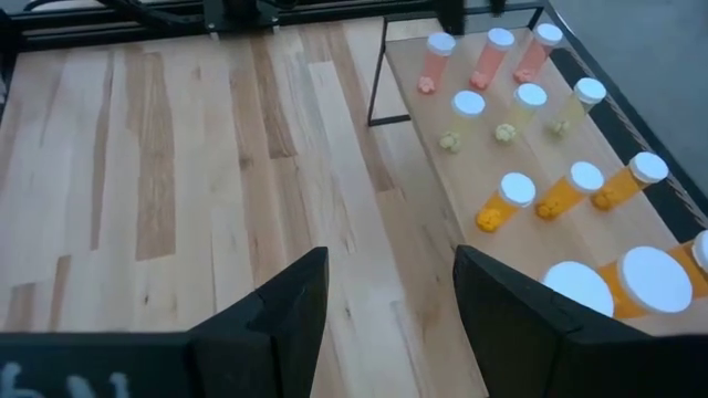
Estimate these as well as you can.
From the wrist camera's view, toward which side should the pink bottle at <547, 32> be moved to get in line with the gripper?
Left.
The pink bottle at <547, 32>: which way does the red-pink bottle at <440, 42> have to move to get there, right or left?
Right.
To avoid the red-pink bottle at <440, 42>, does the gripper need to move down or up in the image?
Down.
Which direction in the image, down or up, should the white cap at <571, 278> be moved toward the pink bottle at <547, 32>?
Up.
